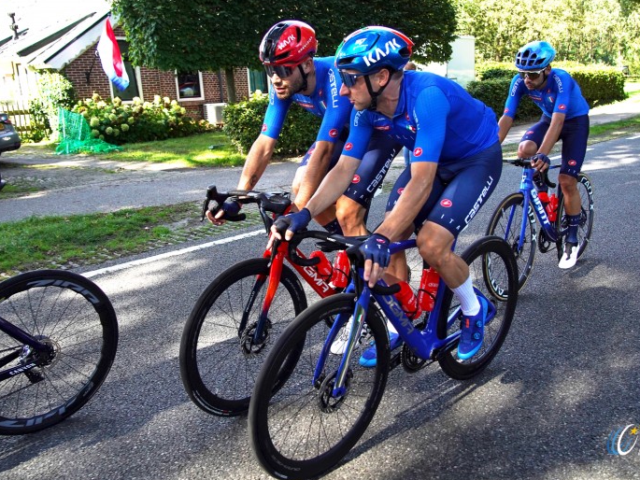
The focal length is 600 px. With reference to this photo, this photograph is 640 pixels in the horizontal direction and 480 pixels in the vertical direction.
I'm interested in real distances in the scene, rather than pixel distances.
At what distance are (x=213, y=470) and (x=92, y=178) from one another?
34.3 ft

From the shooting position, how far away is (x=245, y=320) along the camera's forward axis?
325 centimetres

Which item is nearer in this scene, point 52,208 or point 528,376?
point 528,376

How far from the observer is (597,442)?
2.92 metres

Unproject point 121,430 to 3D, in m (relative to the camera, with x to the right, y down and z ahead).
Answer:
(-1.05, 1.01, 3.24)

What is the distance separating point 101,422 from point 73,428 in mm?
143

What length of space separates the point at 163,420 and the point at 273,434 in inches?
30.1

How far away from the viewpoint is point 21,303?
3.38 metres

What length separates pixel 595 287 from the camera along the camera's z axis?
511 centimetres

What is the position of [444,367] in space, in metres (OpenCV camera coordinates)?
(0.72, 0.74, 3.48)

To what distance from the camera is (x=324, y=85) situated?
3889mm

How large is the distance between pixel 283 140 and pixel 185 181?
11.3 feet

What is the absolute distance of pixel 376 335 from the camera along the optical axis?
113 inches

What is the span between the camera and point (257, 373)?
11.4 feet

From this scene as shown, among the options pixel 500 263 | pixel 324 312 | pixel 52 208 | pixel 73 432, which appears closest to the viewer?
pixel 324 312

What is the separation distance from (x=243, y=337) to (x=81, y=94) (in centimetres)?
1986

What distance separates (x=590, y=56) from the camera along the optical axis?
57.9m

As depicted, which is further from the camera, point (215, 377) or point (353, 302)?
point (215, 377)

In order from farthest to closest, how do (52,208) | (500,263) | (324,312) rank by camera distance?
(52,208)
(500,263)
(324,312)

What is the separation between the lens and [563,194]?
5549 millimetres

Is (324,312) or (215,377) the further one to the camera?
(215,377)

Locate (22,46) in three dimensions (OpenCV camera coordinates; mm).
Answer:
(-10816, -7064, 22411)

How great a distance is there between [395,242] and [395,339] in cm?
53
